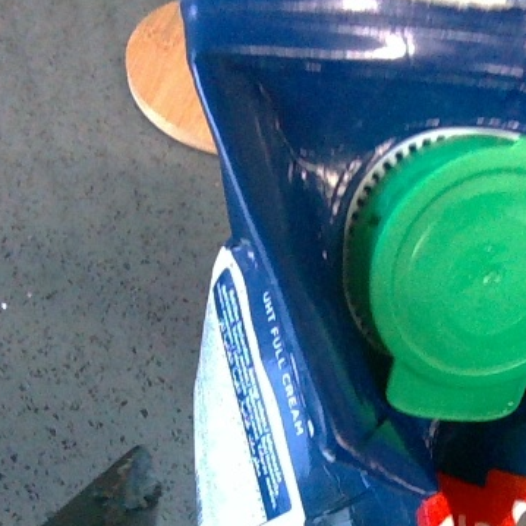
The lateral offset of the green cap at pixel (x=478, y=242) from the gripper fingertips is 1.0 centimetres to the right.
